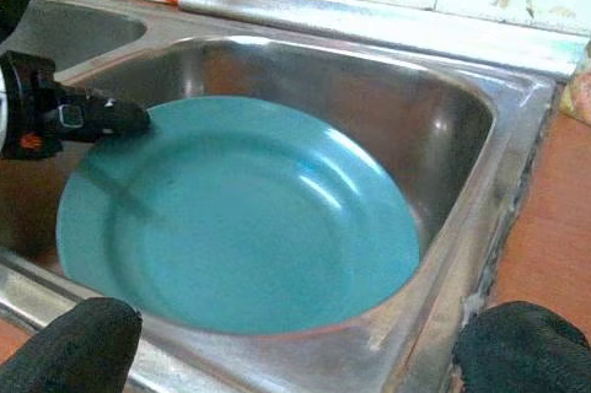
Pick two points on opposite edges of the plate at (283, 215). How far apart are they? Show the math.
Physical size ≈ 22.0 cm
Endpoints: (58, 215), (410, 215)
Apparent size = 410 − 58 = 352 px
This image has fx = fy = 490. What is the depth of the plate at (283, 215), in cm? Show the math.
Distance = focal length × physical size / apparent size = 490 × 22.0 / 352 = 30.6 cm
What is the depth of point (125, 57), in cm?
48.1
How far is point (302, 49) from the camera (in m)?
0.492
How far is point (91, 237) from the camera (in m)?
0.293
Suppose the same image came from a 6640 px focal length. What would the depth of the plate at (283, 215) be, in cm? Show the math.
Distance = focal length × physical size / apparent size = 6640 × 22.0 / 352 = 415.0 cm
